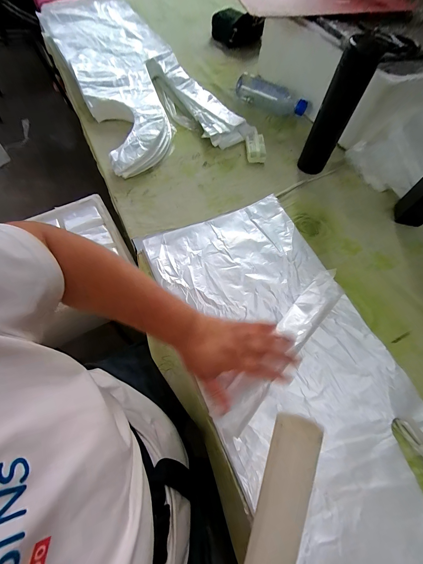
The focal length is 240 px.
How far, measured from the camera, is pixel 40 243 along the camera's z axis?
26.5 centimetres

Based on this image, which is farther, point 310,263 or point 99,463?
point 310,263

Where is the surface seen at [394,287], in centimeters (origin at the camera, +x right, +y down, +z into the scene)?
(34.6, 1.6, 46.6)

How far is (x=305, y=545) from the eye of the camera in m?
0.264

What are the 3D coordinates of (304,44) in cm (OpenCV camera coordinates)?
(22.6, -57.4, 64.8)

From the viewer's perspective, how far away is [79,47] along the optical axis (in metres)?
0.827

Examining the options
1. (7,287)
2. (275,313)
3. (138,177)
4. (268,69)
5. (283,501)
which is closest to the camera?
(283,501)

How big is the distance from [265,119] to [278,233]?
1.389 feet

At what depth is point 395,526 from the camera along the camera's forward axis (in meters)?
0.283

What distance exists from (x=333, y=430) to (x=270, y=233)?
359 millimetres

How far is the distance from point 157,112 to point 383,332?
714 millimetres

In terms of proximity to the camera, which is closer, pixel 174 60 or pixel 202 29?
pixel 174 60

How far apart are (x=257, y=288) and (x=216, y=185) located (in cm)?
28.9

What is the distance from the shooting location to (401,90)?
0.528m

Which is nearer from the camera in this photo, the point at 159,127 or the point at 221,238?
the point at 221,238

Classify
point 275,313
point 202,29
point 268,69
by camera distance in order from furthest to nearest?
point 202,29, point 268,69, point 275,313

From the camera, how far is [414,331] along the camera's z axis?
1.396 feet

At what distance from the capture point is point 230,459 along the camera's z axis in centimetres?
30.8

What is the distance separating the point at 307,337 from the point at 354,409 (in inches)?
4.78

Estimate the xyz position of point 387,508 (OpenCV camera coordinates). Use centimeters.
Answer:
(22.6, 29.4, 29.0)

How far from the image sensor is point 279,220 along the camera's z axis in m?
0.522

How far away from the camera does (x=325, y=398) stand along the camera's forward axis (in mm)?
353

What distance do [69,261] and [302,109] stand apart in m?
0.746
